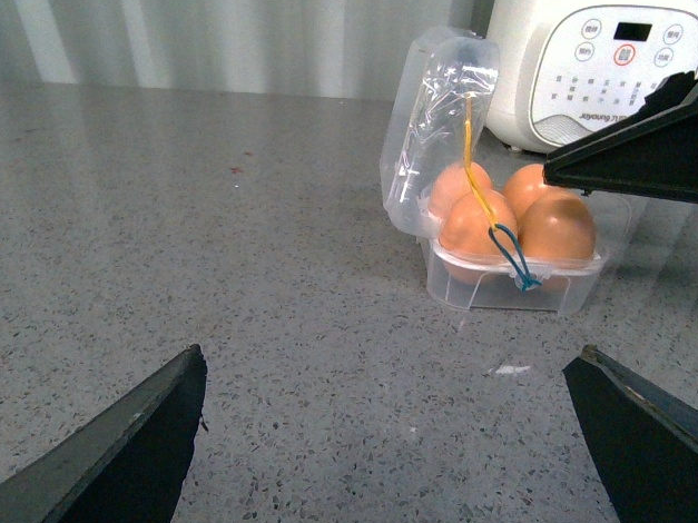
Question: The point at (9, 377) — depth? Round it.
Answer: 20 centimetres

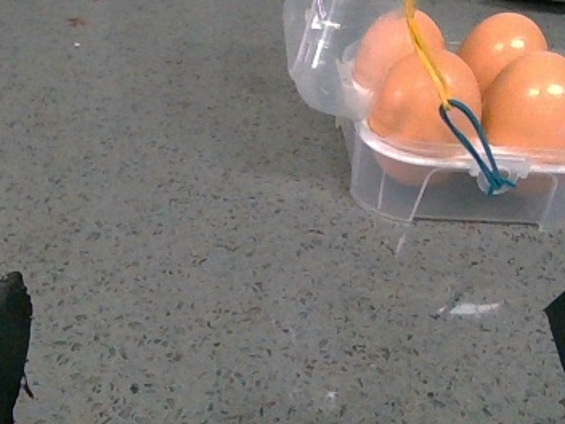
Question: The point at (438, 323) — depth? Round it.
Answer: 22 centimetres

